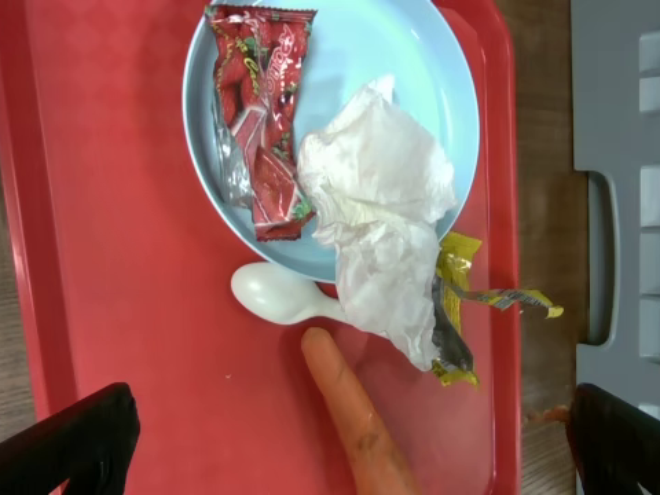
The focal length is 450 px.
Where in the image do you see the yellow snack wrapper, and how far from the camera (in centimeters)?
[466,296], 26.9 centimeters

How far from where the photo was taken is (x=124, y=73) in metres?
0.22

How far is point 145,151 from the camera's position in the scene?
22.8 cm

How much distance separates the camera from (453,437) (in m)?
0.32

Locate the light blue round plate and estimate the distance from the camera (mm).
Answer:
(453, 83), 286 mm

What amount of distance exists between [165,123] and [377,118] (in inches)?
4.23

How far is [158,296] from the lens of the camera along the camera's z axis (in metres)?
0.23

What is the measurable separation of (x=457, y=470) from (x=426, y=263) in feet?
0.59

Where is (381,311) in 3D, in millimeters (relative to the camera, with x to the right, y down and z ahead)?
(27, 33, 230)

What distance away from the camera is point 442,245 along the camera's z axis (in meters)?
0.29

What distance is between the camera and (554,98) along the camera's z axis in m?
0.35

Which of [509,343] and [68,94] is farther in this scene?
[509,343]

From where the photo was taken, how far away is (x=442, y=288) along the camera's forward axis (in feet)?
0.94

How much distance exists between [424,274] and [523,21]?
0.23 meters

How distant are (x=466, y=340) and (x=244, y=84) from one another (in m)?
0.23

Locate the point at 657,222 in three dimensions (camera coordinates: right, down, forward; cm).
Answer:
(24.4, -1.9, 31.5)

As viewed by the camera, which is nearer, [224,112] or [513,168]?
[224,112]

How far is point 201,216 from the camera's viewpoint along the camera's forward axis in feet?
0.79

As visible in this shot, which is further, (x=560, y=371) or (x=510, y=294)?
(x=560, y=371)
